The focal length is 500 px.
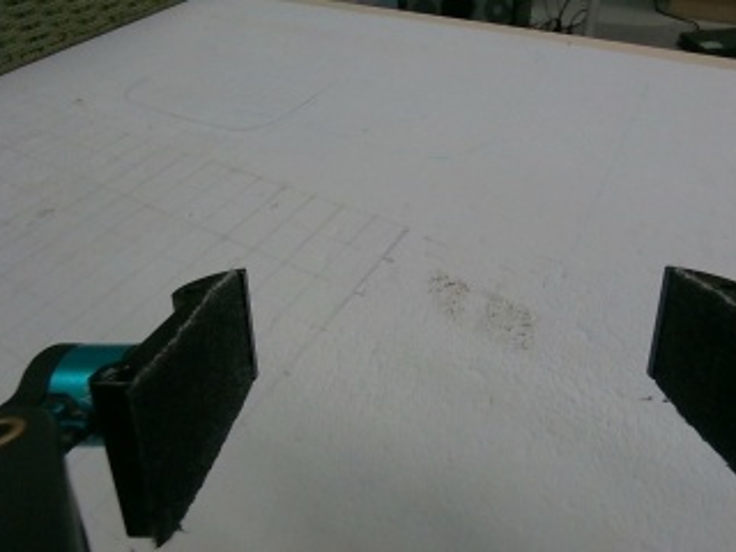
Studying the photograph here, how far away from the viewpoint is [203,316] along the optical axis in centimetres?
8.3

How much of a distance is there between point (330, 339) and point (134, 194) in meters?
0.160

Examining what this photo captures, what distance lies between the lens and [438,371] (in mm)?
187

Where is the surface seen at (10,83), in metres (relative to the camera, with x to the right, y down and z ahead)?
(-0.287, -0.155, 0.418)

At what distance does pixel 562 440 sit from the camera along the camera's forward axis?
0.534 ft

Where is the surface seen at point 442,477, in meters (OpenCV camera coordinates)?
(0.024, 0.065, 0.159)

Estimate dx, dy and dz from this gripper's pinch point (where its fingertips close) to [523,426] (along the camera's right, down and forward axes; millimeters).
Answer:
(37, 43, 56)

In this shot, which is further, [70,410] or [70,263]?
[70,263]

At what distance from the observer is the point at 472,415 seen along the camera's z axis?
0.173m

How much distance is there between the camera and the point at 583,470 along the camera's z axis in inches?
6.10

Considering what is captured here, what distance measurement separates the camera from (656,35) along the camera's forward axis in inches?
77.25

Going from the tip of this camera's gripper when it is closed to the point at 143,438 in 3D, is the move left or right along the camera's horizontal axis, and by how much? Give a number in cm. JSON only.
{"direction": "left", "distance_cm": 4.5}

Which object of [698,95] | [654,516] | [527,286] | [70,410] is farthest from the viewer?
[698,95]

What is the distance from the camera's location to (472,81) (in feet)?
1.161

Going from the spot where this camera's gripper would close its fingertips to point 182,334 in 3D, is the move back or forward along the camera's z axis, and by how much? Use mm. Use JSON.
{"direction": "back", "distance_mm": 35}

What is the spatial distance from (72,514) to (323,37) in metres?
0.450

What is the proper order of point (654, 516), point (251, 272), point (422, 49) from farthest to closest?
point (422, 49) > point (251, 272) > point (654, 516)

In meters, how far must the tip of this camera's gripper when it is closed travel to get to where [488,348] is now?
0.089

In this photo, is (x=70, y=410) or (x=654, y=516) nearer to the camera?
(x=70, y=410)

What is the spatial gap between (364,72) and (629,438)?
0.315m

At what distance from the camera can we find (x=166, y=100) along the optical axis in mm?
371

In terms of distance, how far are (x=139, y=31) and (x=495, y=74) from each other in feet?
1.151

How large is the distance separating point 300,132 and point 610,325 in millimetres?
220

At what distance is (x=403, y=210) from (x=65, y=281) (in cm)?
16.5

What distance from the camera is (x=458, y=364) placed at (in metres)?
0.189

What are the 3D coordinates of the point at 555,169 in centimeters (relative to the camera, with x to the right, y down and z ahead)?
(10.5, -6.0, 27.2)
